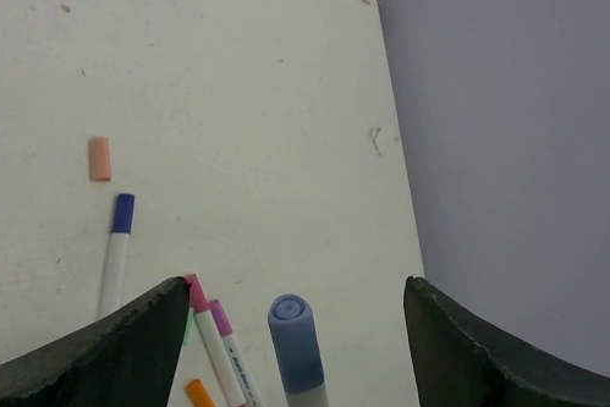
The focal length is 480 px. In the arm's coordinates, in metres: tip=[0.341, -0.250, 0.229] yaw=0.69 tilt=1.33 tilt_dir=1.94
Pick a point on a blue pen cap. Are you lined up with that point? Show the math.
Blue pen cap: at (291, 323)
Spot straight below the gripper: (9, 324)
Offset right in the picture ≈ -0.012 m (measured in the arm's xy plane; from this camera angle, the point appears right of the landing spot)
Offset up in the picture ≈ -0.012 m
Picture right, in the arm's axes = (cos(yaw), sin(yaw)) = (cos(0.69), sin(0.69)) = (0.771, 0.637)
Picture up, in the arm's axes = (-sin(yaw), cos(yaw)) = (-0.637, 0.771)
Move = offset right × picture right + offset up × picture up = -0.012 × (0.771, 0.637) + (-0.012) × (-0.637, 0.771) = (-0.002, -0.017) m
Target = tip + move = (0.341, -0.250) + (-0.002, -0.017) = (0.339, -0.267) m
Length of the move = √((-0.002)² + (-0.017)²) = 0.017 m
Lined up (within 0.02 m)? 0.017 < 0.02, so yes
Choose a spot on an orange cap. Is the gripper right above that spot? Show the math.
Orange cap: at (196, 392)
Spot straight below the gripper: (9, 324)
Offset right in the picture ≈ 0.139 m
Offset up in the picture ≈ -0.041 m
Picture right, in the arm's axes = (cos(yaw), sin(yaw)) = (cos(0.69), sin(0.69)) = (0.771, 0.637)
Picture up, in the arm's axes = (-sin(yaw), cos(yaw)) = (-0.637, 0.771)
Move = offset right × picture right + offset up × picture up = 0.139 × (0.771, 0.637) + (-0.041) × (-0.637, 0.771) = (0.133, 0.057) m
Target = tip + move = (0.341, -0.250) + (0.133, 0.057) = (0.474, -0.193) m
Length of the move = √(0.133² + 0.057²) = 0.145 m
Lined up (within 0.02 m)? 0.145 ≥ 0.02, so no
